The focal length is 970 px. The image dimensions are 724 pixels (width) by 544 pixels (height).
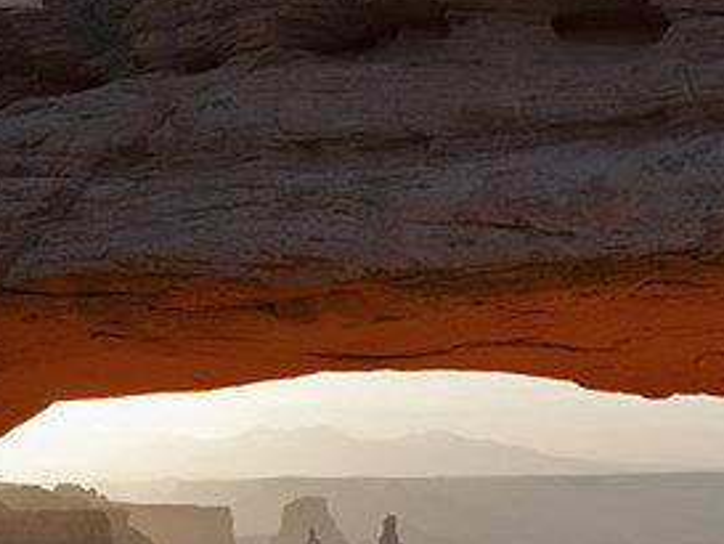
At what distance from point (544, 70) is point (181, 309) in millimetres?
5806

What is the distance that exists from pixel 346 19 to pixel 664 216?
5.57 meters

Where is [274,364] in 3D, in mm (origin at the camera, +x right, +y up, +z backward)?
(-1366, -1485, -15433)

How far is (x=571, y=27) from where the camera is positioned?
44.8 feet

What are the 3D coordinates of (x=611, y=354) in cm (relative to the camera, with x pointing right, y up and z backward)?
(389, -128, -1476)

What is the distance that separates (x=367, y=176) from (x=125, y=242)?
3.15m

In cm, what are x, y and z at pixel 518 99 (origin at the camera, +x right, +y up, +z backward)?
(203, 221, -1253)

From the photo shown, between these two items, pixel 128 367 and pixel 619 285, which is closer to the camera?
pixel 619 285

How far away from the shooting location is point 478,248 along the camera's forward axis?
1170 cm

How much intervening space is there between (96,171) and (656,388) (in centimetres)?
946

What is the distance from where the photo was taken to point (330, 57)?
46.4 ft

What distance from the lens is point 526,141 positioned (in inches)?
486

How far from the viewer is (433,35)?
45.4 feet

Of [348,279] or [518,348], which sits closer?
[348,279]

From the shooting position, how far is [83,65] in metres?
15.1

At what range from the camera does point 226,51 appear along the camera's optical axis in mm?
14136

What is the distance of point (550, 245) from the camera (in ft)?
37.7

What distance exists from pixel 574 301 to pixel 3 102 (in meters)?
9.39

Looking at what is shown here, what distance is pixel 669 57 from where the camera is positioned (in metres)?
12.3

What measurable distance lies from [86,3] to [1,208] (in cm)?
395
